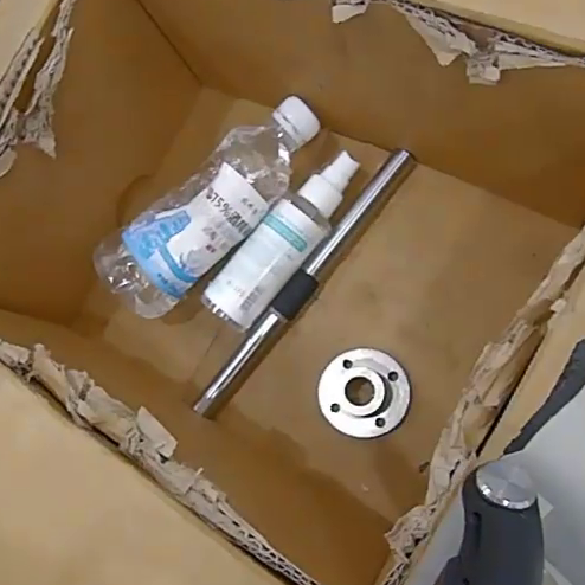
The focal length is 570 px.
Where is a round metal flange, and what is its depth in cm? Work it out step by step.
Location: (362, 387)
Edge pixels: (317, 393), (410, 393)
Apparent size = 410 − 317 = 93 px
True size ≈ 5.8 cm
Depth = focal length × true size / apparent size = 570 × 5.8 / 93 = 35.5 cm
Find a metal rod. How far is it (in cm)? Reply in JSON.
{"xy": [257, 344], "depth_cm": 39.4}
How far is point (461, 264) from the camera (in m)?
0.359
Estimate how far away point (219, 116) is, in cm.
43.0
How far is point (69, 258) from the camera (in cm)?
41.5
